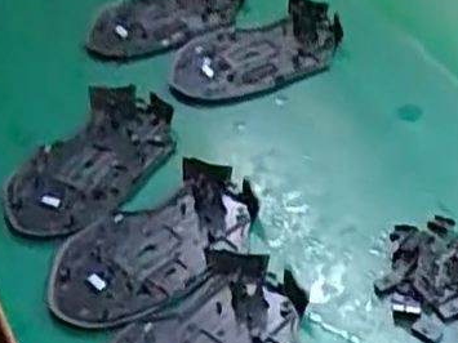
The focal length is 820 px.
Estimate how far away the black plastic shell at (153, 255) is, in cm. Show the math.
Edges: (53, 316), (250, 182)
Physical size ≈ 12.5 cm
Size in the image = √((250 - 53)² + (316 - 182)²) = 238 px
Depth = focal length × physical size / size in the image = 820 × 12.5 / 238 = 43.1 cm
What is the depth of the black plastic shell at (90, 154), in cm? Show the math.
Edges: (155, 93), (23, 237)
Physical size ≈ 11.3 cm
Size in the image = √((155 - 23)² + (237 - 93)²) = 195 px
Depth = focal length × physical size / size in the image = 820 × 11.3 / 195 = 47.5 cm
